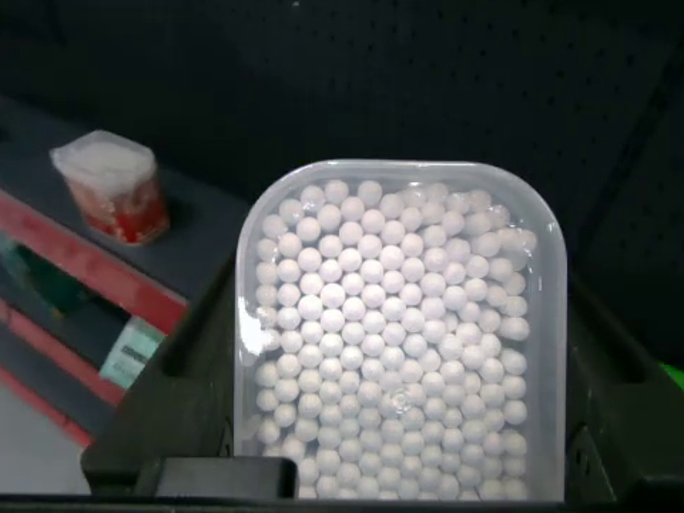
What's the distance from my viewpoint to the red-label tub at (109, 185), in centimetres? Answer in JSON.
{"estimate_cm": 42.2}

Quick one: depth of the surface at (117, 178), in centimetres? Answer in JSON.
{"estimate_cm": 42.4}

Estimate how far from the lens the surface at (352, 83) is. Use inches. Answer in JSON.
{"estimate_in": 21.7}

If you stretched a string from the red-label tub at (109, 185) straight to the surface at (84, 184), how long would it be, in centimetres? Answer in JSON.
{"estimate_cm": 3.1}

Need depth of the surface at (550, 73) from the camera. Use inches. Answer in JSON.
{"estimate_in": 16.8}

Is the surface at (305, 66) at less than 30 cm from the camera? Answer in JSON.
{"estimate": false}

